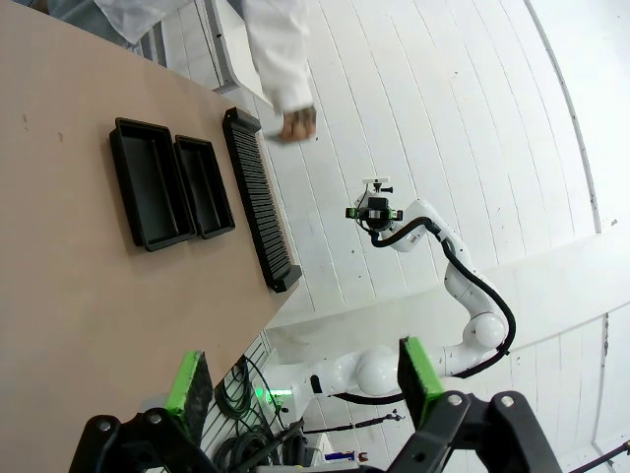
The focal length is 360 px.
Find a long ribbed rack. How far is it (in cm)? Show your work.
Pixel: (258, 197)
Opposite edges: (235, 108), (286, 290)
Span in pixels = √((286 − 235)² + (290 − 108)²) = 189 px
Physical span ≈ 47.9 cm
Distance = focal length × physical span ÷ span in pixels = 360 × 47.9 ÷ 189 = 91.2 cm
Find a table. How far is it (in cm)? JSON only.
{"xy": [59, 297], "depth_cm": 29.7}
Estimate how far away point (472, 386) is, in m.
1.973
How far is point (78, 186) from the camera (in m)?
0.356
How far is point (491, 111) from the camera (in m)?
1.786
